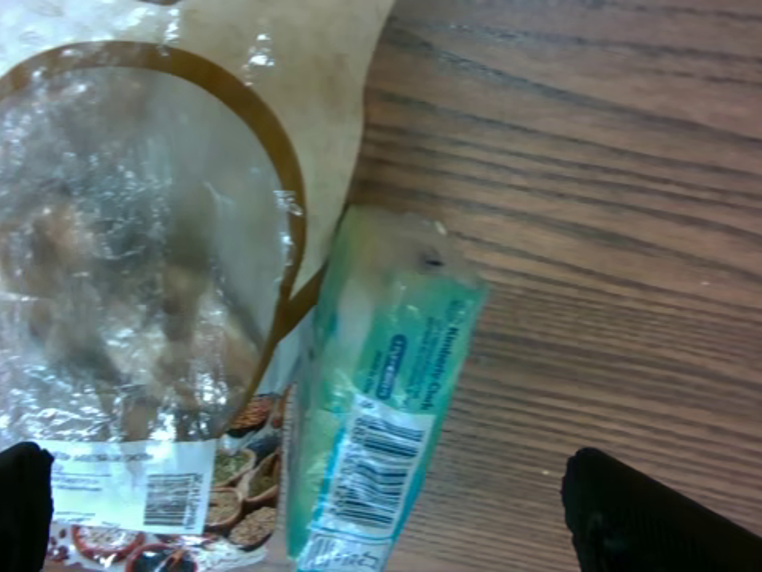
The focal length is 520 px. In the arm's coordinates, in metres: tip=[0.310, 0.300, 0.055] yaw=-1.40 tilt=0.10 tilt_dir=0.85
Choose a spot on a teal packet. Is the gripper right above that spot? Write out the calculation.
Teal packet: at (404, 291)
Going straight down, the gripper lands at: (321, 447)
Offset right in the image ~ 0.014 m
Offset up in the image ~ 0.033 m
Image right, in the arm's axes = (cos(yaw), sin(yaw)) = (cos(-1.40), sin(-1.40)) = (0.170, -0.985)
Image up, in the arm's axes = (-sin(yaw), cos(yaw)) = (0.985, 0.170)
Move = offset right * image right + offset up * image up = 0.014 * (0.170, -0.985) + 0.033 * (0.985, 0.170) = (0.035, -0.008) m
Target = tip + move = (0.310, 0.300) + (0.035, -0.008) = (0.345, 0.292) m
Distance to move = sqrt(0.035**2 + (-0.008)**2) = 0.036 m
Lined up (within 0.02 m)? 0.036 >= 0.02, so no
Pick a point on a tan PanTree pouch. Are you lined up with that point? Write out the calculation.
Tan PanTree pouch: at (86, 153)
Going straight down, the gripper lands at: (321, 447)
Offset right in the image ~ -0.053 m
Offset up in the image ~ 0.053 m
Image right, in the arm's axes = (cos(yaw), sin(yaw)) = (cos(-1.40), sin(-1.40)) = (0.170, -0.985)
Image up, in the arm's axes = (-sin(yaw), cos(yaw)) = (0.985, 0.170)
Move = offset right * image right + offset up * image up = -0.053 * (0.170, -0.985) + 0.053 * (0.985, 0.170) = (0.043, 0.061) m
Target = tip + move = (0.310, 0.300) + (0.043, 0.061) = (0.353, 0.361) m
Distance to move = sqrt(0.043**2 + 0.061**2) = 0.075 m
Lined up (within 0.02 m)? 0.075 >= 0.02, so no
